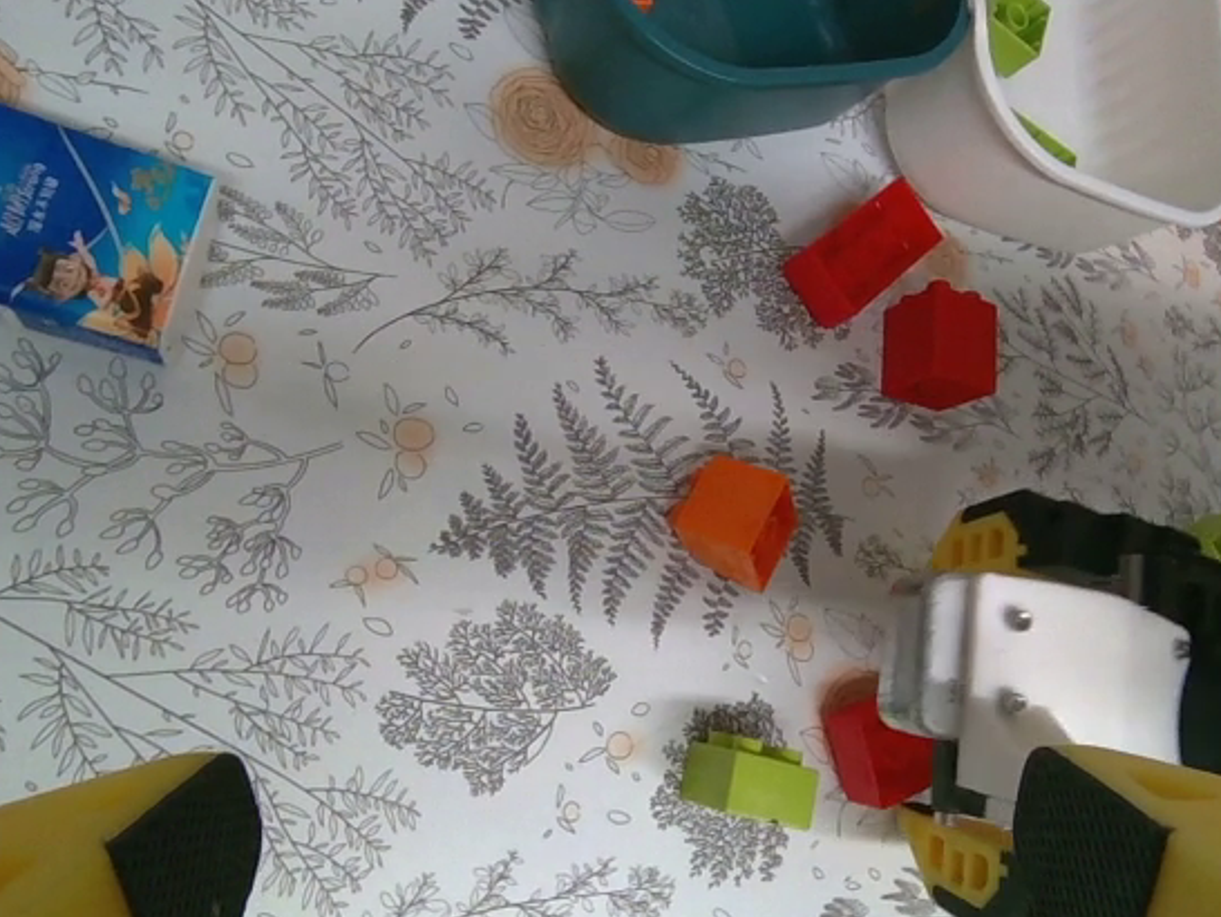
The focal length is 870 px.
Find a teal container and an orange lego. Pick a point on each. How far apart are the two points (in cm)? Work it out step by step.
Teal container: at (772, 32), depth ≈ 36.6 cm
Orange lego: at (736, 520), depth ≈ 29.0 cm
Offset across the image ≈ 20.4 cm
Depth offset = 36.6 - 29.0 = 7.6 cm
Total distance = √(offset across the image² + depth offset²) = √(20.4² + 7.6²) = 21.8 cm
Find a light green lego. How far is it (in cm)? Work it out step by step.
Location: (741, 777)
Edge pixels: (688, 763), (814, 793)
Apparent size = √((814 - 688)² + (793 - 763)²) = 130 px
True size ≈ 4.1 cm
Depth = focal length · true size / apparent size = 870 · 4.1 / 130 = 27.4 cm
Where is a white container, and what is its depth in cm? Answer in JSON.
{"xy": [1130, 83], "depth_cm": 42.8}
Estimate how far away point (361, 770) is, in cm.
25.4
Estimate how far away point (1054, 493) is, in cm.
38.9
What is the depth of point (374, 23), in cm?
29.8
